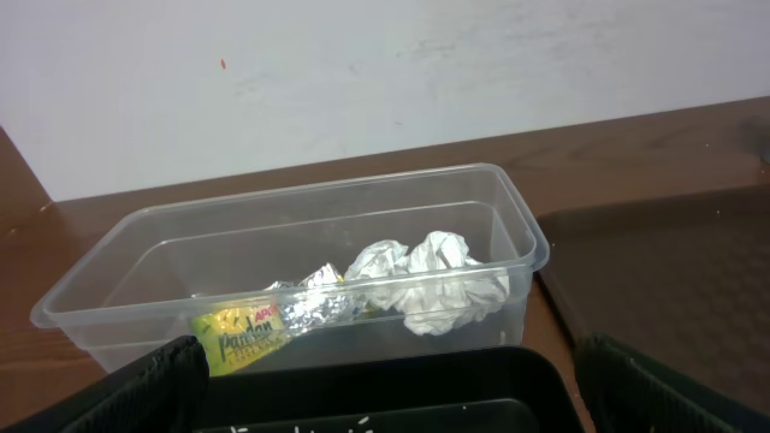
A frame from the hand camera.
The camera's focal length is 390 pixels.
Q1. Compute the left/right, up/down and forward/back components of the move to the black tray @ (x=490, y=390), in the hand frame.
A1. The move is 6.6 centimetres right, 13.6 centimetres down and 10.4 centimetres forward.

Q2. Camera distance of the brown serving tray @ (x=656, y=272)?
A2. The depth is 32.2 centimetres.

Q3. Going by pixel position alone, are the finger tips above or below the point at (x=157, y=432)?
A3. In the picture, the finger tips are above the point at (x=157, y=432).

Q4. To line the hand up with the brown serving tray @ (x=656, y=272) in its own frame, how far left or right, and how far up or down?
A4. Aligning the claw with the brown serving tray @ (x=656, y=272) in the gripper frame takes 22.4 centimetres right and 11.1 centimetres down.

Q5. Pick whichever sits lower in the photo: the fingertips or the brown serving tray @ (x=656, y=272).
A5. In the photo, the fingertips appear lower than the brown serving tray @ (x=656, y=272).

